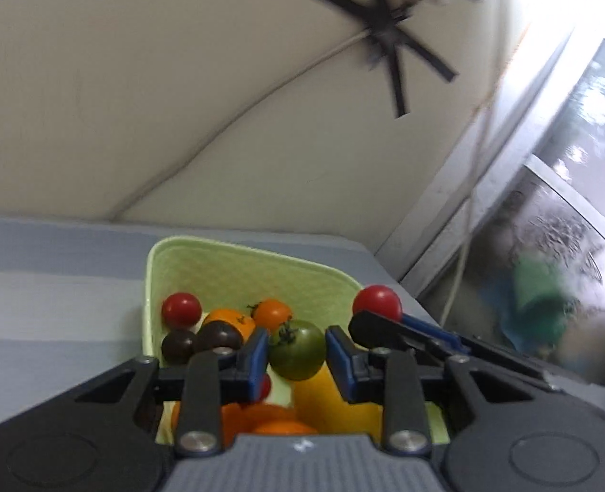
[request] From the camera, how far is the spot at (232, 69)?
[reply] 251mm
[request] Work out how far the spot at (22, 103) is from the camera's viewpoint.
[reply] 173mm
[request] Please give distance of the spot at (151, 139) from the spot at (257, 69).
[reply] 102mm
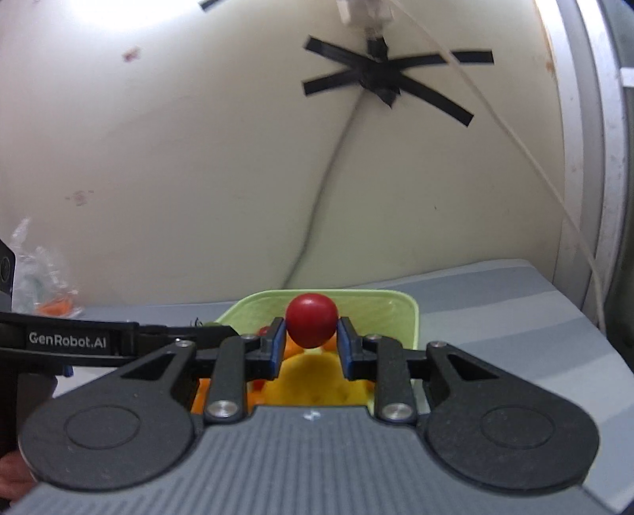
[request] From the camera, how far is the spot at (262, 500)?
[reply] 33mm
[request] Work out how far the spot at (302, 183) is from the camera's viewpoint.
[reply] 341mm
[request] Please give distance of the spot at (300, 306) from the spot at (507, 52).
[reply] 377mm
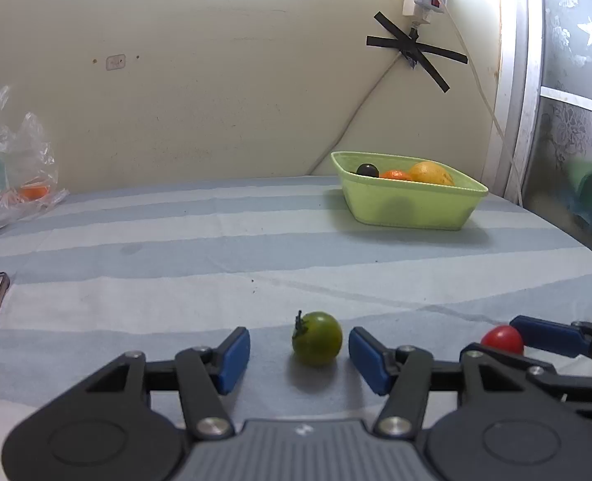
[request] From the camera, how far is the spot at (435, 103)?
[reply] 519mm
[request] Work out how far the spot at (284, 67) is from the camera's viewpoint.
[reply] 441mm
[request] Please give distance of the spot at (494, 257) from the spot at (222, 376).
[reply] 283mm
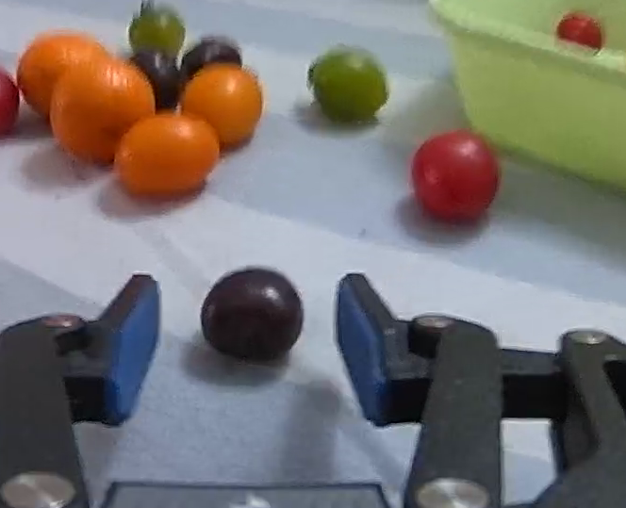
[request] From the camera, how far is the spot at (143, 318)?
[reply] 119mm
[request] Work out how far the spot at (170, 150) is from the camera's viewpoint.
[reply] 221mm
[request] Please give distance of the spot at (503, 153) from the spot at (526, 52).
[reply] 47mm
